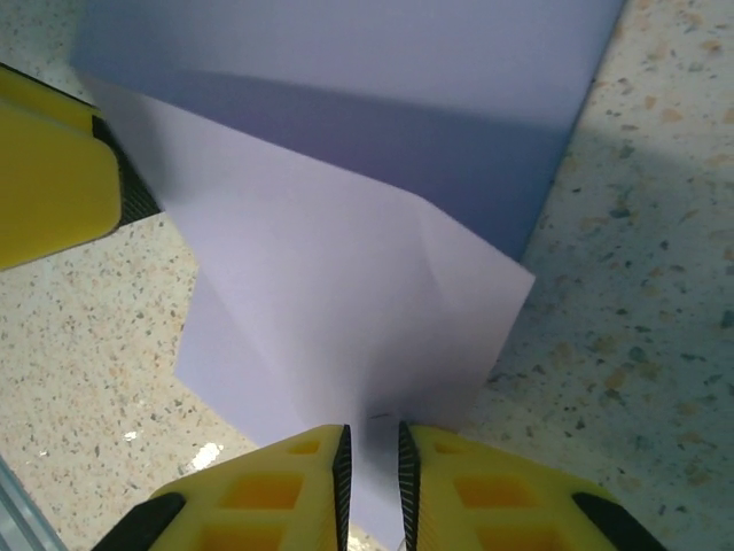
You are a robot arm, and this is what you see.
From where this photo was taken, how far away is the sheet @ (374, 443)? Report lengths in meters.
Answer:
0.117 meters.
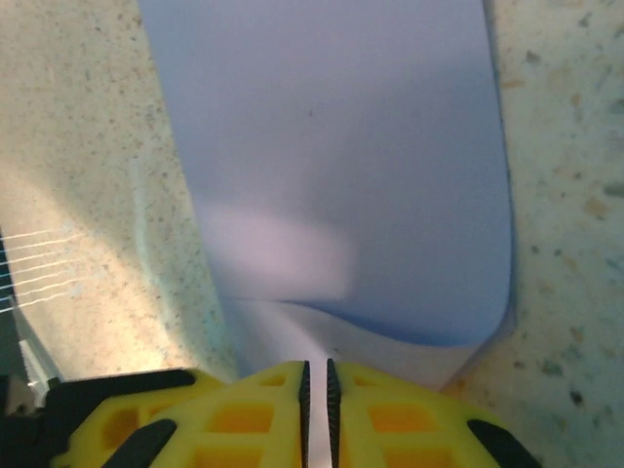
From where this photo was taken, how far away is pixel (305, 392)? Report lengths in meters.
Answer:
0.079 meters.
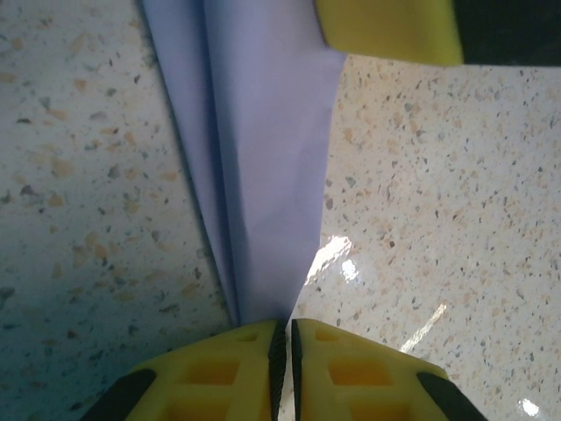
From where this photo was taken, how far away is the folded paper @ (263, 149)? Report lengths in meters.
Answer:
0.088 meters.
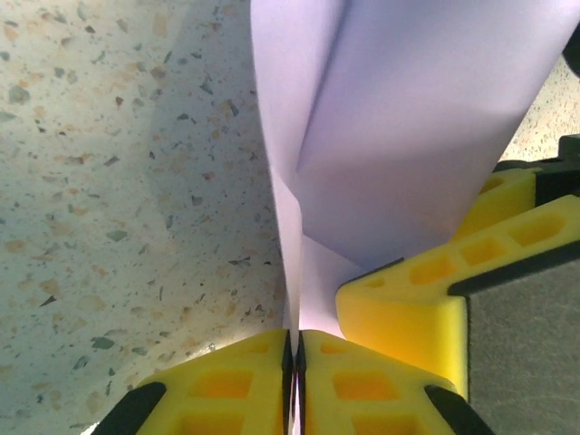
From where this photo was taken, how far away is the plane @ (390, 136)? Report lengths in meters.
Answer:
0.106 meters.
